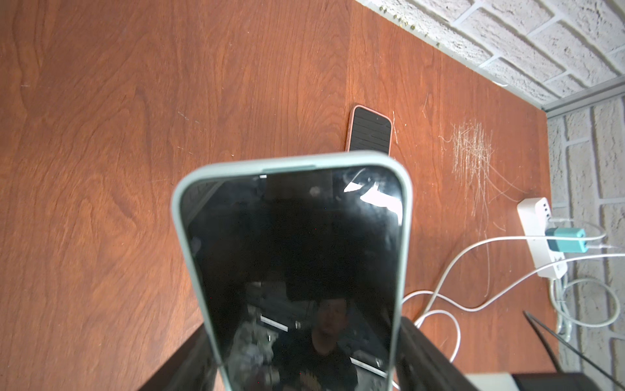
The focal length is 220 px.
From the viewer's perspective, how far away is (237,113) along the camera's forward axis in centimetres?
26.9

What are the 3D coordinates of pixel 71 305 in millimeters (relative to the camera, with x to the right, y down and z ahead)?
(-216, 90, 199)

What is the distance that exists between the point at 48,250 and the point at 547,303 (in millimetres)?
819

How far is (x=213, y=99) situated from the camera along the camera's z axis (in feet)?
0.85

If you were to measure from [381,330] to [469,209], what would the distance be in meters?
0.43

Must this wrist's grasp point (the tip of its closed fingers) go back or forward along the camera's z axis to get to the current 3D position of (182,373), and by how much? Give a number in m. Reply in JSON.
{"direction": "back", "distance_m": 0.033}

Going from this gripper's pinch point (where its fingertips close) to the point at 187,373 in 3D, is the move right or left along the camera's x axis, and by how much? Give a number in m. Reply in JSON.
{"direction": "left", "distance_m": 0.035}

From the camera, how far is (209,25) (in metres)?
0.27

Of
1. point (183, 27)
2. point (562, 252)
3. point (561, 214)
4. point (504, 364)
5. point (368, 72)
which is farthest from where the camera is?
point (561, 214)

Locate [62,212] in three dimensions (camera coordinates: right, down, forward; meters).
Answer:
(-0.227, 0.010, 0.202)

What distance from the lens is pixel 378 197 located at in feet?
0.23

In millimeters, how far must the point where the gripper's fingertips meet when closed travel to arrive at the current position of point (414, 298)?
313

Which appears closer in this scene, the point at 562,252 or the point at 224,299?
the point at 224,299

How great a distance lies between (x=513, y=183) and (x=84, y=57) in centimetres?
71.5

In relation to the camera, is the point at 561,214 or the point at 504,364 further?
the point at 561,214

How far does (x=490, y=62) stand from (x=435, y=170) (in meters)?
0.30

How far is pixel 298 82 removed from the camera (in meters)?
0.30

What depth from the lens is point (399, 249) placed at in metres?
0.07

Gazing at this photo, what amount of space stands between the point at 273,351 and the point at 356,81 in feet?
1.16

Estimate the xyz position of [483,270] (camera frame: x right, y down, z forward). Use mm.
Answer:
(328, 123, 408)

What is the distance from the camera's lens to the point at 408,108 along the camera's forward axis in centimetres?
37.4

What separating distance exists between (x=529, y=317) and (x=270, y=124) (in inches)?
24.22

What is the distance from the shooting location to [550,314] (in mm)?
474

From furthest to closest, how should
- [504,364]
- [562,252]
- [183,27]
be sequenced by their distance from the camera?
[562,252] > [504,364] > [183,27]

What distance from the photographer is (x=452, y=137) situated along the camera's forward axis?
1.339 ft

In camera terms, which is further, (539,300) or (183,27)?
(539,300)

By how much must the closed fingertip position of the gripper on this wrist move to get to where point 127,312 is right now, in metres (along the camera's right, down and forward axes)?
(-0.176, 0.052, 0.118)
